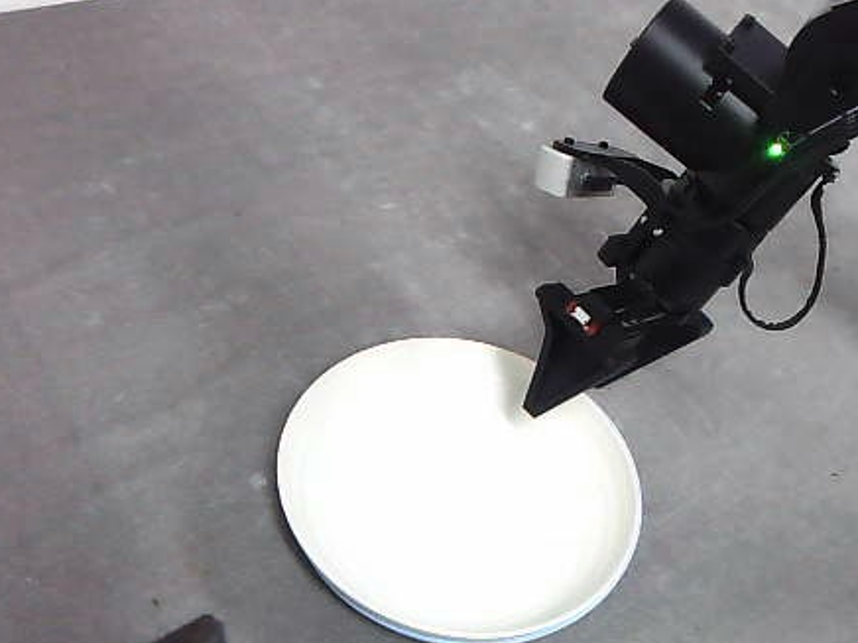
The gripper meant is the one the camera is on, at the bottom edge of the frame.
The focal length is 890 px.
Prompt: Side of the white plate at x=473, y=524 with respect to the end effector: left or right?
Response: The white plate at x=473, y=524? left.

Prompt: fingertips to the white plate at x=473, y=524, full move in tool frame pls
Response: Move 2.0 inches left, 6.3 inches down and 13.7 inches forward.

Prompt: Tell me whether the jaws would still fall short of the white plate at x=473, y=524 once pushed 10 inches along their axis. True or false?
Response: true

